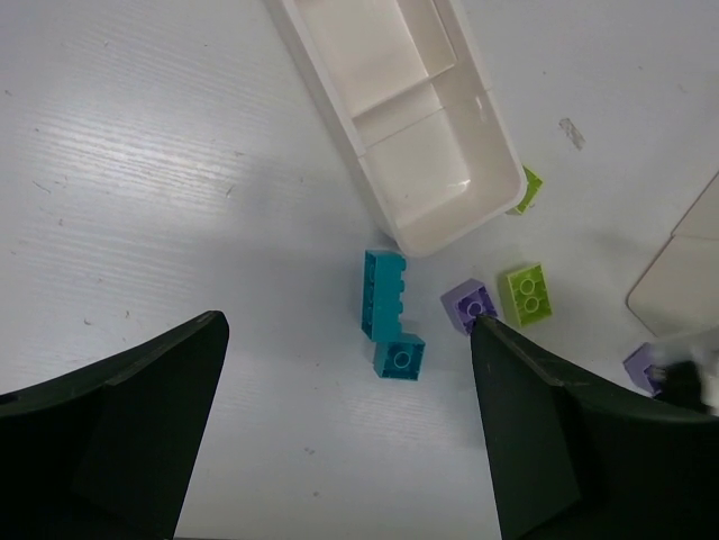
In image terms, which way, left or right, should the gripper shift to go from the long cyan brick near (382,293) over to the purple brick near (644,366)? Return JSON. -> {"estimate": "right"}
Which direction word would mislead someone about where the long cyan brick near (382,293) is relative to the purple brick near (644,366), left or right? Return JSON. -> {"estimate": "right"}
